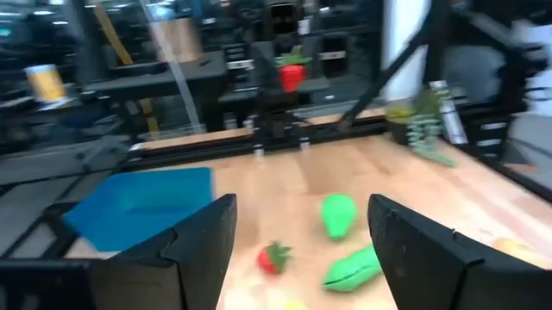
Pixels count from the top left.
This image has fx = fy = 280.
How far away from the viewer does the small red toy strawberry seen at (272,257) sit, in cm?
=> 33.4
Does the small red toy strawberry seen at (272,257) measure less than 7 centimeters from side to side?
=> yes
